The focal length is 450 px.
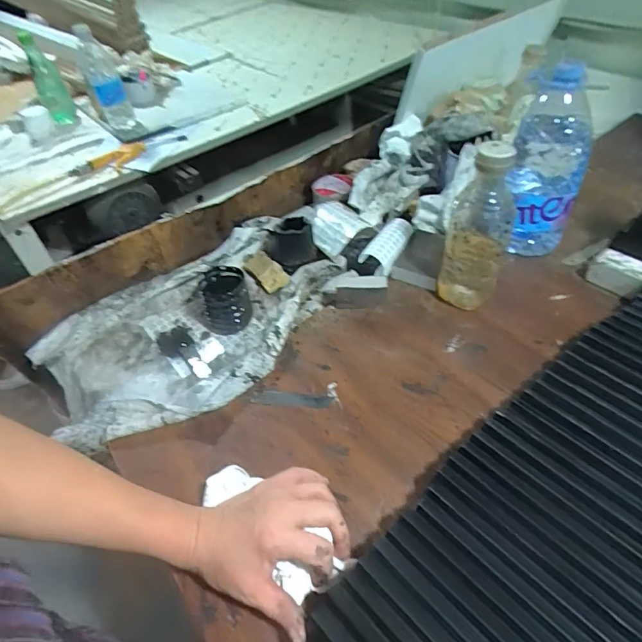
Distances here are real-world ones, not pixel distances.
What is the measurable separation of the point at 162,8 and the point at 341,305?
1520 millimetres

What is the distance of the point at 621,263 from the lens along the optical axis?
58.1cm

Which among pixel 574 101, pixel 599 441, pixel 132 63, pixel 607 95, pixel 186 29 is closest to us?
pixel 599 441

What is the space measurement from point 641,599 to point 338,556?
23.2 cm

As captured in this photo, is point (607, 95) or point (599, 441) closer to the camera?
point (599, 441)

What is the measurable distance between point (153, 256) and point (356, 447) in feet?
1.428

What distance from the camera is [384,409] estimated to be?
0.510 m

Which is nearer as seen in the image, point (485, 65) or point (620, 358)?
point (620, 358)

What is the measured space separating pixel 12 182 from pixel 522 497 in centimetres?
112.9

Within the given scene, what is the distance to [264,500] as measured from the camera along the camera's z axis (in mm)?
399

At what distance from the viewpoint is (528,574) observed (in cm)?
36.1

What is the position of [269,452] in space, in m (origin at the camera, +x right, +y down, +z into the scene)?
(-0.054, 0.141, 0.484)

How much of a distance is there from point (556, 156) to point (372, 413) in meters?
0.387

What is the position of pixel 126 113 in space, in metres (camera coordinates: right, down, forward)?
(-0.473, -0.504, 1.105)

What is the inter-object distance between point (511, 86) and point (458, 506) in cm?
68.2

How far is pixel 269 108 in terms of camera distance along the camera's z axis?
104.2 cm

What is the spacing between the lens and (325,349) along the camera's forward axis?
576 millimetres

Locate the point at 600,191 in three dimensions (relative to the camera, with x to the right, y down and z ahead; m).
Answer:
(0.466, -0.216, 0.756)

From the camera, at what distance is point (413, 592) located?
35.5cm

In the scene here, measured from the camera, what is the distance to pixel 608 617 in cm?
33.6

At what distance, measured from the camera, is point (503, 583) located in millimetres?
357

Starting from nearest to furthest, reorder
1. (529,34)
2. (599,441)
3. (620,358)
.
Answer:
1. (599,441)
2. (620,358)
3. (529,34)

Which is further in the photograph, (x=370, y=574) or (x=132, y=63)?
(x=132, y=63)
